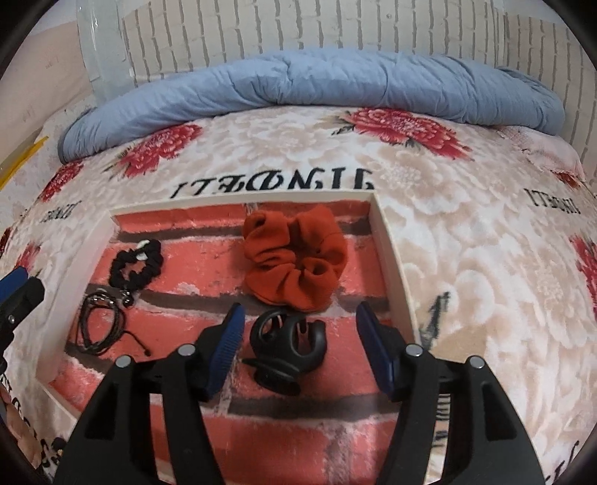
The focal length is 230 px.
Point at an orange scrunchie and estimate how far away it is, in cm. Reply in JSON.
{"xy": [297, 254], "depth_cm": 17.1}
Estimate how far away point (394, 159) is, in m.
0.297
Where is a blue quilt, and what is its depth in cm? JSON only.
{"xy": [457, 90], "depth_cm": 39.7}
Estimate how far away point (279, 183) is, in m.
0.274
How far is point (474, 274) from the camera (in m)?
0.169
